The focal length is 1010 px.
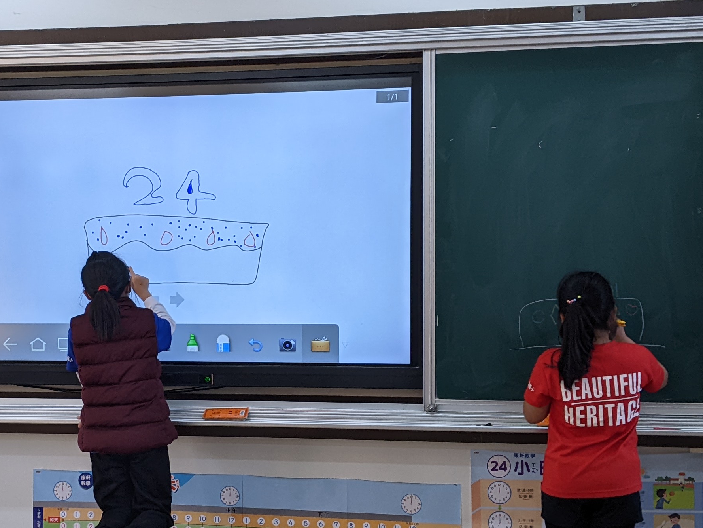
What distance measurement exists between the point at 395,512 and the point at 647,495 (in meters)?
0.97

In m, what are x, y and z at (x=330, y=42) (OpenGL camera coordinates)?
(-0.09, 0.86, -3.99)

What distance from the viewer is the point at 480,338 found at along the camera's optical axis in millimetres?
4031

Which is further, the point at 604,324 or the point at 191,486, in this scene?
the point at 191,486

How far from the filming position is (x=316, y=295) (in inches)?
160

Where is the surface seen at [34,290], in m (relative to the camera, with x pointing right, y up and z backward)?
(-1.33, -0.11, -4.10)

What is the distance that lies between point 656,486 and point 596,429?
0.75 meters

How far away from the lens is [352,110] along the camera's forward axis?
405 cm

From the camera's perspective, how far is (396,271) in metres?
4.06

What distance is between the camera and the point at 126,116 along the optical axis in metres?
4.10

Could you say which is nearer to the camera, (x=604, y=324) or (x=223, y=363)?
(x=604, y=324)

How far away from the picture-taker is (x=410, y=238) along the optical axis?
404 cm

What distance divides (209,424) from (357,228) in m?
0.98

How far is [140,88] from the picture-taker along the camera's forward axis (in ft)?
13.4

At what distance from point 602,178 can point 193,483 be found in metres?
2.03

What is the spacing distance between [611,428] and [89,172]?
7.34 feet

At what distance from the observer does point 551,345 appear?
4.03m

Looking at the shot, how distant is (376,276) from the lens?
13.3ft

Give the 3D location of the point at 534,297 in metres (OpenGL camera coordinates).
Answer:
(0.69, -0.13, -4.02)

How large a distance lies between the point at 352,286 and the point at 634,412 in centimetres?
116
